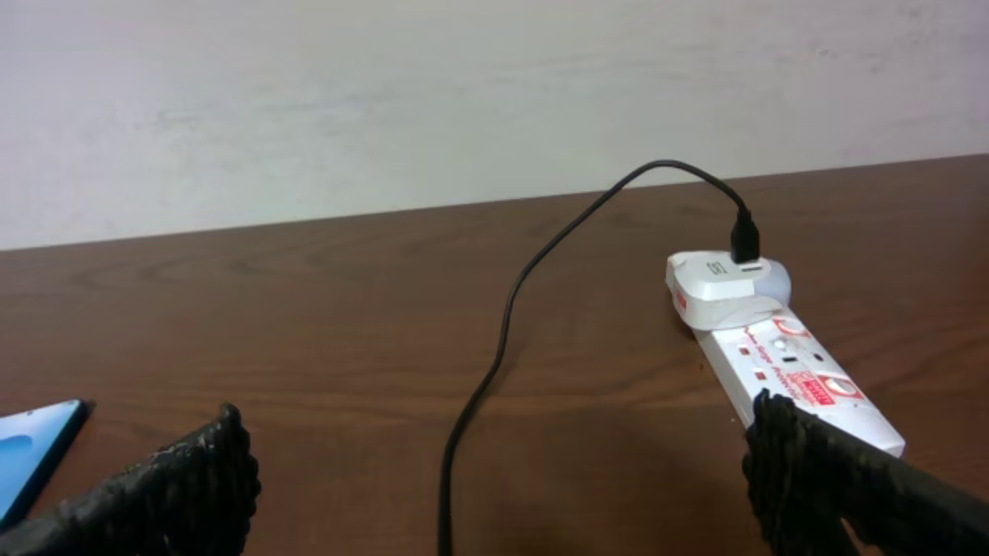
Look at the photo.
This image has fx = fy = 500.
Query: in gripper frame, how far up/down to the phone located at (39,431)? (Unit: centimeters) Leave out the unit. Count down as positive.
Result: 17.5
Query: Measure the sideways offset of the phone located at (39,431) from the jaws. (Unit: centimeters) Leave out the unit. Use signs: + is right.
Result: -32.0
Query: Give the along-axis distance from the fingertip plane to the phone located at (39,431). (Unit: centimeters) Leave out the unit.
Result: 20.0
